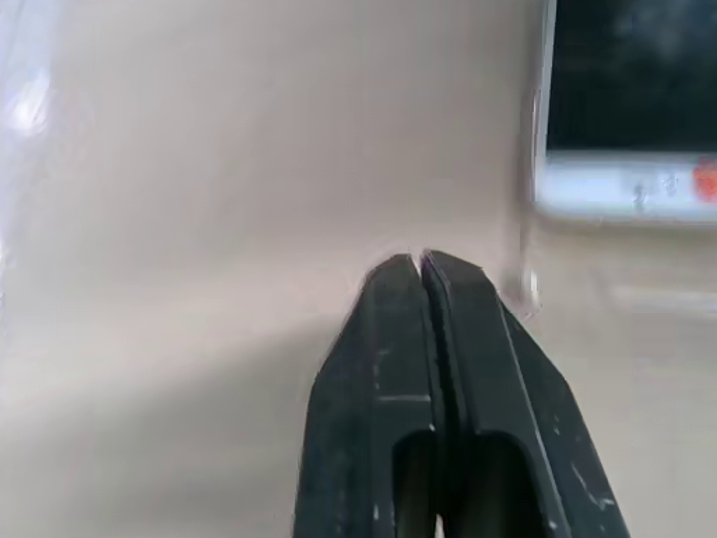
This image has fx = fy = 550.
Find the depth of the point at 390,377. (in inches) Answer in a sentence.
Along the camera's viewing axis, the point at 390,377 is 2.5 inches out.

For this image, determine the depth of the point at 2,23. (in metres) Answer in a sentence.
The point at 2,23 lies at roughly 0.267 metres from the camera.

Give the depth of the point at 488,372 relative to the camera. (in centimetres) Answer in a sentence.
The point at 488,372 lies at roughly 6.5 centimetres from the camera.

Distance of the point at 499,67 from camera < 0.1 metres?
no

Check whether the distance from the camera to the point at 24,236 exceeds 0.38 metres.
no

